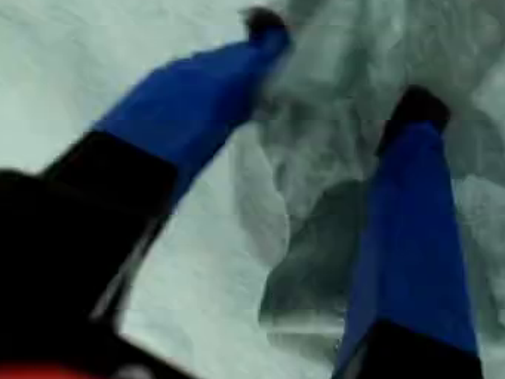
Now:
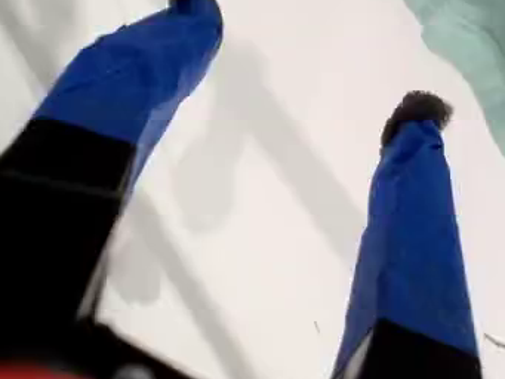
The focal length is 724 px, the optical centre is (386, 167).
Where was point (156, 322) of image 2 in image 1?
out of view
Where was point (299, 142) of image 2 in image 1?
out of view
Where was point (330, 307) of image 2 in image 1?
out of view
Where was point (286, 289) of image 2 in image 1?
out of view
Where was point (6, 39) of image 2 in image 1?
out of view
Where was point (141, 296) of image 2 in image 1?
out of view
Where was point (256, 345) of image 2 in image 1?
out of view
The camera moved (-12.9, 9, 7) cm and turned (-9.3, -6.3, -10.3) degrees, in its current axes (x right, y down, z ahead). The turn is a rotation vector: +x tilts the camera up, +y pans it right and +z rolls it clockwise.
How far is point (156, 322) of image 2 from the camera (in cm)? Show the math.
In image 1: out of view, so can't triangulate
Depth by eye ≈ 44.6 cm
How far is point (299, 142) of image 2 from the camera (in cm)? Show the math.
In image 1: out of view, so can't triangulate
Depth by eye ≈ 29.9 cm
